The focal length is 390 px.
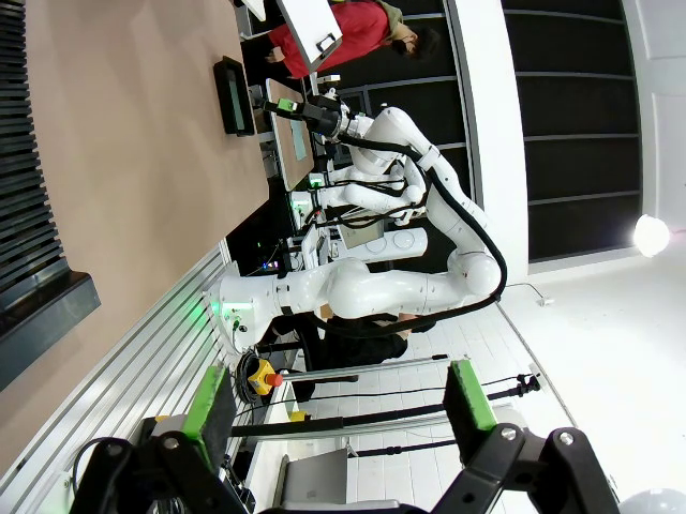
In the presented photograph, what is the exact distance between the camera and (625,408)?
2.458 m

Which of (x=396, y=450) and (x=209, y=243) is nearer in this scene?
(x=209, y=243)

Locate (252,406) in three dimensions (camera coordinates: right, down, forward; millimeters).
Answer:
(-259, 414, 1051)

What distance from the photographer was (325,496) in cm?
92.4

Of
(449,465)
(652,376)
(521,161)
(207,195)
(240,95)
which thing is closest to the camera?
(207,195)

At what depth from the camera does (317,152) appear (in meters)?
3.808

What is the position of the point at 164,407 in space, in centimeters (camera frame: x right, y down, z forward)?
(-33.8, 27.5, 65.3)

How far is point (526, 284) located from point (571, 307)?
885mm

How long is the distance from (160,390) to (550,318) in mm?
4323

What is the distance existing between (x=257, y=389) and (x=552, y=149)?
5065 mm

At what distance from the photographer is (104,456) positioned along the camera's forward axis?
9.4cm

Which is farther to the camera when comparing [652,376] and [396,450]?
[652,376]

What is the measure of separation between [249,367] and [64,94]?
902 millimetres

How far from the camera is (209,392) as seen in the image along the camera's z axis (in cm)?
13.8

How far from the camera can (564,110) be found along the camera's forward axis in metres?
4.385

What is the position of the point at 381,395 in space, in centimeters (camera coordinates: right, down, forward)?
(34.3, 117.4, 329.1)

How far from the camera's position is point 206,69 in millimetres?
690

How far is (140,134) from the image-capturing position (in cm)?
45.3

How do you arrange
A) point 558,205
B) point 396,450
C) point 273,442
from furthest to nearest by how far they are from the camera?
point 558,205
point 396,450
point 273,442

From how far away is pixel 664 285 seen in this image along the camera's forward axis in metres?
3.931

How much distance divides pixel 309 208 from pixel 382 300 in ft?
4.256

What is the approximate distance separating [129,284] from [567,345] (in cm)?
405.7

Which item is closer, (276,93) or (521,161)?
(276,93)
